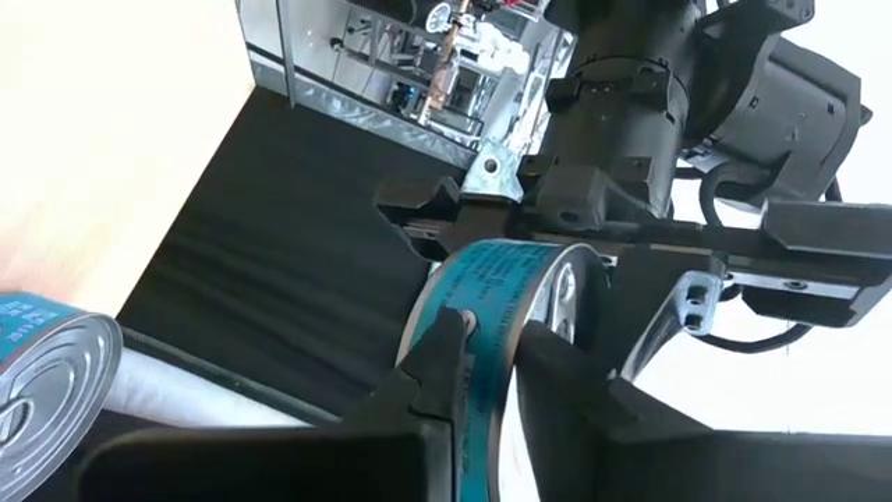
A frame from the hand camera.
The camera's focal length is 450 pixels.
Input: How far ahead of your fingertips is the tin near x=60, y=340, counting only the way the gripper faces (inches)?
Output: Moving straight along its axis, the tool tip reaches the level of the tin near x=60, y=340 after 2.3 in.
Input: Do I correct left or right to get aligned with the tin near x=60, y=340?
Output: In this image, the tin near x=60, y=340 sits on the gripper's left.
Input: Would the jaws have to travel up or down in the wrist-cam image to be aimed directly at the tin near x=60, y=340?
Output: Pointing the TCP at the tin near x=60, y=340 means moving it in the image down.
